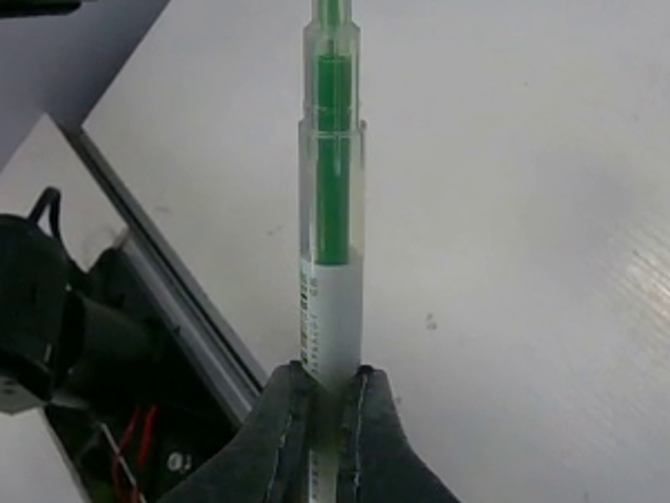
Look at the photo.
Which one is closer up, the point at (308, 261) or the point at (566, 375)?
I'd say the point at (308, 261).

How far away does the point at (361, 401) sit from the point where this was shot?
The camera is 4.9 inches from the point at (361, 401).

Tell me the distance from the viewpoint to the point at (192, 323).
Somewhere near 20.2 inches.

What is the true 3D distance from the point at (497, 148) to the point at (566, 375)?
I'd say 4.9 inches.

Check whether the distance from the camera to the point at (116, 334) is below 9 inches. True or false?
false

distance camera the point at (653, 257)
About 14.0 inches from the camera.

